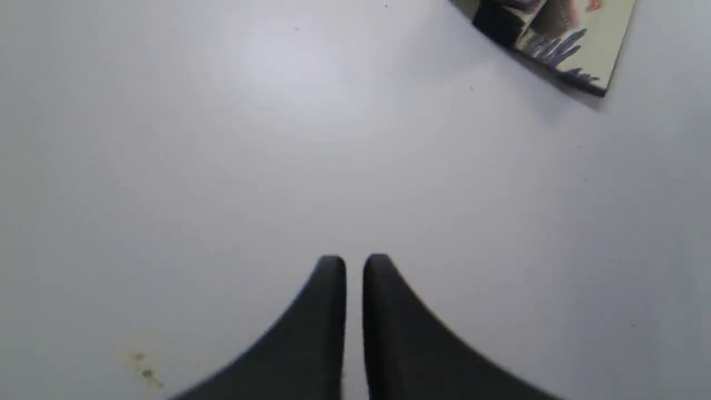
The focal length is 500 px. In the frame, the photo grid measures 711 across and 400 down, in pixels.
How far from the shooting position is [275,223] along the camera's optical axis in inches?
11.09

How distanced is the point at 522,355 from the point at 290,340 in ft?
0.797

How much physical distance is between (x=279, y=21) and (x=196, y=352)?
19.5 cm

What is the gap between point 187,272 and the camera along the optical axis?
0.270 metres

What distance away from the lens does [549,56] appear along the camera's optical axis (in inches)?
12.51

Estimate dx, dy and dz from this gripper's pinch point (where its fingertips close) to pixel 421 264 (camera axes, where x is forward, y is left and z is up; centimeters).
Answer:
(16.5, -4.0, -2.4)

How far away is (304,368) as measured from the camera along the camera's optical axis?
0.069 meters

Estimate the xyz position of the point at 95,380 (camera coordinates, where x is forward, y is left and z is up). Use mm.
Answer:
(254, 128, -106)

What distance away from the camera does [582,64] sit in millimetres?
316

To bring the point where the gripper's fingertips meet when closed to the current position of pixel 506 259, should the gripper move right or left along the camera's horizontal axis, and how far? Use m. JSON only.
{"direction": "right", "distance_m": 0.090}

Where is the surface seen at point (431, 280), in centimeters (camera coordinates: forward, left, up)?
(28.6, -4.7, -6.2)

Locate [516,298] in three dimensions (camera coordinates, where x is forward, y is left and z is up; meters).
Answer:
(0.289, -0.096, -0.073)

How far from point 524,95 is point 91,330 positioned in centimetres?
28.1

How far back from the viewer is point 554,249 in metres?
0.298

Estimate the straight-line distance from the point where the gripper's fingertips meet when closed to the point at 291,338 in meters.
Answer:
0.044

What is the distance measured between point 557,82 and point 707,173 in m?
0.111

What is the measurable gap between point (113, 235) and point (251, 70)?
121 mm

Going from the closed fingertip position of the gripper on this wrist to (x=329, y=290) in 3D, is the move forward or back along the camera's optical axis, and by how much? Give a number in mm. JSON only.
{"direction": "back", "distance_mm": 26}

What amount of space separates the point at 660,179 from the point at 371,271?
28.3cm

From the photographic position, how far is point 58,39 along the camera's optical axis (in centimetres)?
29.0

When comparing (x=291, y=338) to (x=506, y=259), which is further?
(x=506, y=259)

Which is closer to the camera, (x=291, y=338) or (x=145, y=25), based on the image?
(x=291, y=338)

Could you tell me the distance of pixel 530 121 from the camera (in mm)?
313

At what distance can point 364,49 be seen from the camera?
310 millimetres
